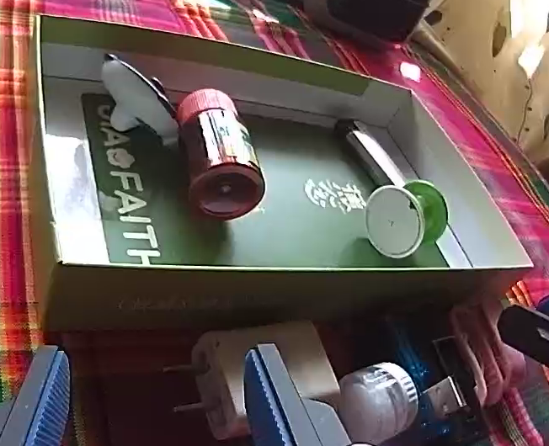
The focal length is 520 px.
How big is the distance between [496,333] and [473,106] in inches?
14.48

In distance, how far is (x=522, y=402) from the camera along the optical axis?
0.779ft

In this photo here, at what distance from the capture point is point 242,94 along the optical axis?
28.5 cm

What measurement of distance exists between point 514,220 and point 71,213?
0.325 meters

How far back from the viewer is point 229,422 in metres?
0.145

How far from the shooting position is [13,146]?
0.195 metres

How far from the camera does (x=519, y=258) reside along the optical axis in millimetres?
265

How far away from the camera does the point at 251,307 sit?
6.88 inches

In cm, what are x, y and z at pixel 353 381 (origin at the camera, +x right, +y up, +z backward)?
(2.8, -5.3, -17.0)

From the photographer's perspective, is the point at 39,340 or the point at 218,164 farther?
the point at 218,164

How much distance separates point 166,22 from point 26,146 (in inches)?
6.95

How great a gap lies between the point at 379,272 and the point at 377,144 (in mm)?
140

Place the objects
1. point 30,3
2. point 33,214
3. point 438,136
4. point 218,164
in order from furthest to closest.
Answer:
point 438,136, point 30,3, point 218,164, point 33,214

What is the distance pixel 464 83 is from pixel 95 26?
0.480 meters

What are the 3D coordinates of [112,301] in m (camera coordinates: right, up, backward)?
(-0.047, -0.023, -0.145)

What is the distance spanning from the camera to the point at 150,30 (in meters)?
0.238

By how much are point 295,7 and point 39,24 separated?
324 mm

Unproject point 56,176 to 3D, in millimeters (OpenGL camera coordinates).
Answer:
(-85, 19, -192)

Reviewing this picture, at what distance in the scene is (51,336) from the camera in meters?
0.149

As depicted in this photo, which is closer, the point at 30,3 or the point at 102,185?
the point at 102,185

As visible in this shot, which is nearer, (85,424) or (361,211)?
(85,424)

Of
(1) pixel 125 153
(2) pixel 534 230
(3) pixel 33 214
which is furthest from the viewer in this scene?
(2) pixel 534 230

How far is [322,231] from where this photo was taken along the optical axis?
9.65 inches
